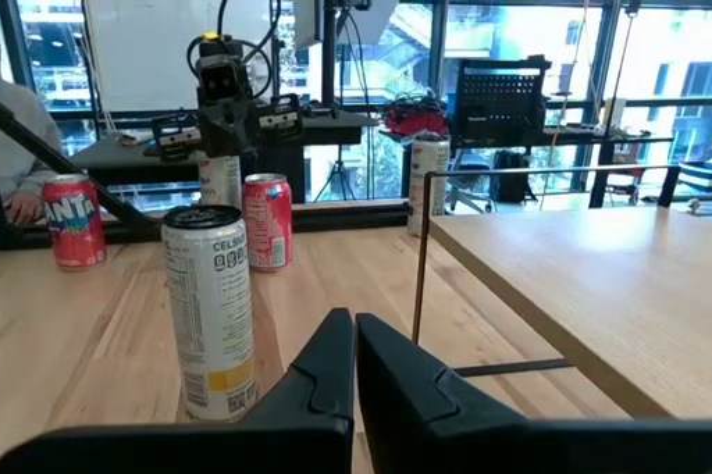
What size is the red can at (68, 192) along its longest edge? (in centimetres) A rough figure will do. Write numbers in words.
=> Twelve centimetres.
